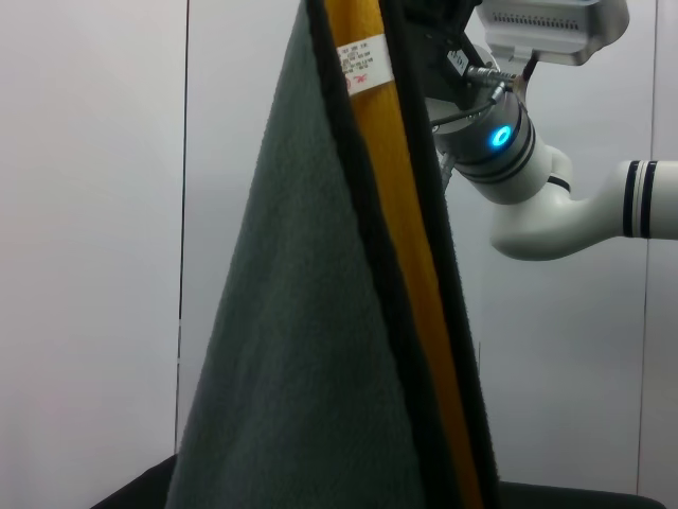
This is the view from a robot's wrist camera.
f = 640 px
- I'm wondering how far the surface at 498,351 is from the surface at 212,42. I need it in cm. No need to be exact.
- 55 cm
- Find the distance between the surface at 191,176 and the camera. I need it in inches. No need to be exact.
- 32 in
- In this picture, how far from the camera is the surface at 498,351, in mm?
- 876 mm
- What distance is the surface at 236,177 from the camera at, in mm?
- 803 mm
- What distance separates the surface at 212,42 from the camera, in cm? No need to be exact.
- 80 cm
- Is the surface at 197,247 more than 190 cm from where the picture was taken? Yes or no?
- no
